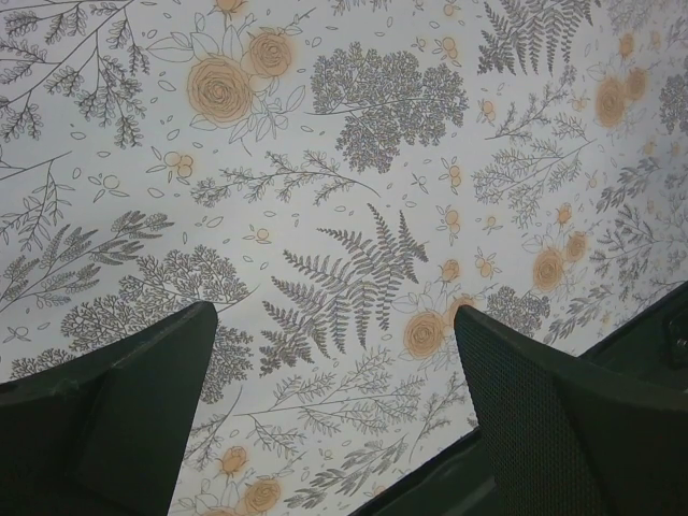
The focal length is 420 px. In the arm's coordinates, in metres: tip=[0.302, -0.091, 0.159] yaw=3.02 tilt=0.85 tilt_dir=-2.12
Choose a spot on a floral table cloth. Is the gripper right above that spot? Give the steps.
Floral table cloth: at (340, 171)
Spot straight below the gripper: (241, 264)
Gap right in the picture ≈ 0.071 m
Gap up in the picture ≈ 0.063 m
Picture right, in the arm's axes = (cos(yaw), sin(yaw)) = (cos(3.02), sin(3.02)) = (-0.993, 0.121)
Picture up, in the arm's axes = (-sin(yaw), cos(yaw)) = (-0.121, -0.993)
Move = gap right * picture right + gap up * picture up = 0.071 * (-0.993, 0.121) + 0.063 * (-0.121, -0.993) = (-0.078, -0.054) m
New position = tip + move = (0.302, -0.091) + (-0.078, -0.054) = (0.224, -0.145) m
Distance to move = sqrt((-0.078)^2 + (-0.054)^2) = 0.095 m
Lined up (within 0.02 m)? 0.095 >= 0.02, so no
